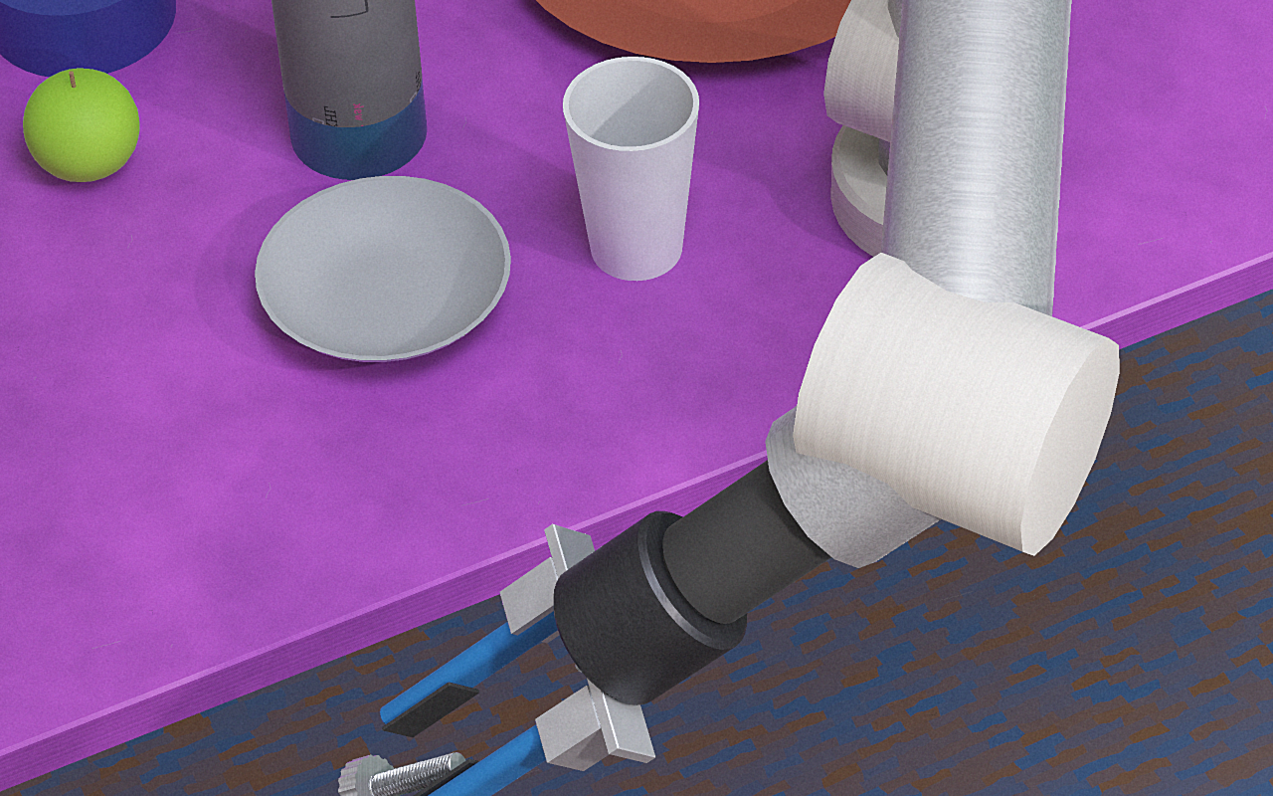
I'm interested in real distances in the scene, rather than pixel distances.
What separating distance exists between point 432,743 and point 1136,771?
21.06 inches

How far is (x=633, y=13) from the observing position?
6.669ft

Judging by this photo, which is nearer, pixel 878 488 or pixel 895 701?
pixel 878 488

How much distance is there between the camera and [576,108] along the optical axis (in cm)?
185.7

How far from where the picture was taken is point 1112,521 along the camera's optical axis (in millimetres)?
2860

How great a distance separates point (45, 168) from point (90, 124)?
4.2 cm

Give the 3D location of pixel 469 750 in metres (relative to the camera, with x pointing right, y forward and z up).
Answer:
(-0.127, 2.726, -0.269)

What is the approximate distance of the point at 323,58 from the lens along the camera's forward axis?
189.3cm

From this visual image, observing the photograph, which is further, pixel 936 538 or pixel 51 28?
pixel 936 538

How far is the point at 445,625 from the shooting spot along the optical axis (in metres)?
2.808

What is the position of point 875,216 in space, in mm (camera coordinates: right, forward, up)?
(126, 1884, 96)

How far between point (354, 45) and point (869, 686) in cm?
101.7

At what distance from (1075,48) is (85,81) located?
553mm

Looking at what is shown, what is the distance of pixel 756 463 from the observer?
1821 millimetres

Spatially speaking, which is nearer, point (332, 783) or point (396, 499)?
point (396, 499)

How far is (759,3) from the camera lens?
6.694 feet

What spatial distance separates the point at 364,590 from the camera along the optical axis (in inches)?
69.56
